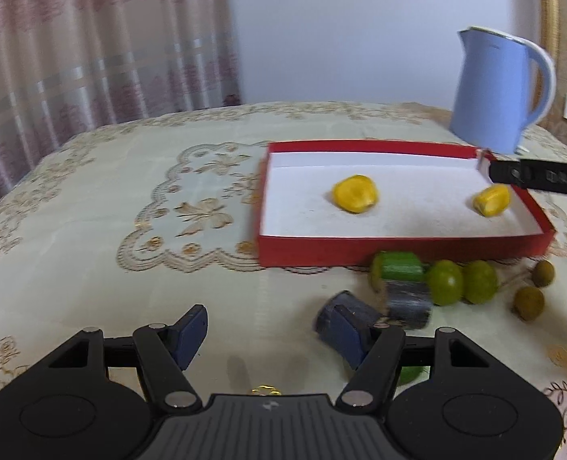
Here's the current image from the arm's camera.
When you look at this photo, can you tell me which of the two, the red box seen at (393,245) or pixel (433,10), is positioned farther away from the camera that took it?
Pixel (433,10)
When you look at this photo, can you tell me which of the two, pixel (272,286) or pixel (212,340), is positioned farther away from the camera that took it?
Pixel (272,286)
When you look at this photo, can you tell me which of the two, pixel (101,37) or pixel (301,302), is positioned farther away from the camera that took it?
Pixel (101,37)
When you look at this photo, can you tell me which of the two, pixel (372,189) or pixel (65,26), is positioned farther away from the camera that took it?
Pixel (65,26)
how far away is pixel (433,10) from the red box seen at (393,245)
120.4 centimeters
